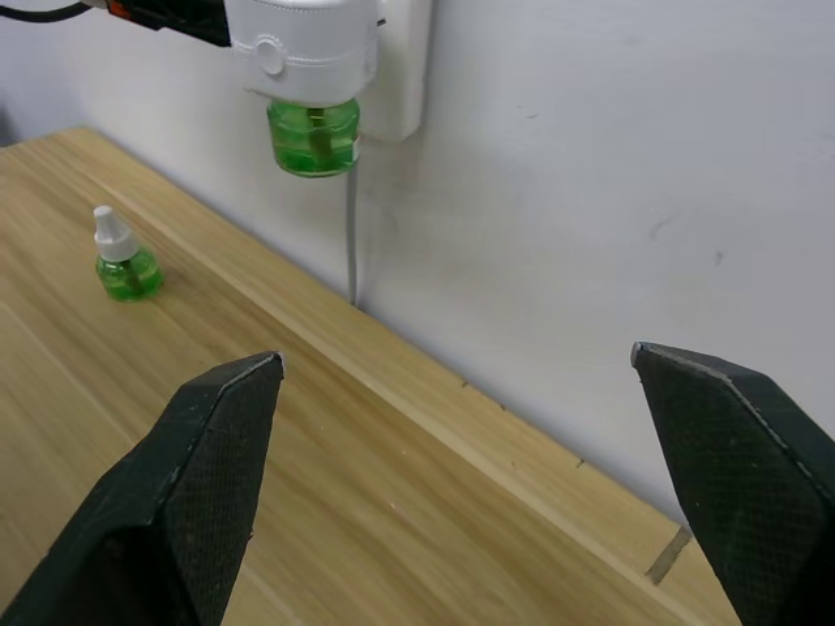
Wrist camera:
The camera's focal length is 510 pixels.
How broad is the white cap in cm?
~2.7 cm
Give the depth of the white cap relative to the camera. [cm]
~41.4 cm
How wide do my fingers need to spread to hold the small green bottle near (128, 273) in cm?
~3.7 cm
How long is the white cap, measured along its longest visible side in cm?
~4.4 cm
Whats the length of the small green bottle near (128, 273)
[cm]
~7.9 cm
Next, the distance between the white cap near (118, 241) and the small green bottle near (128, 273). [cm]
~2.7 cm
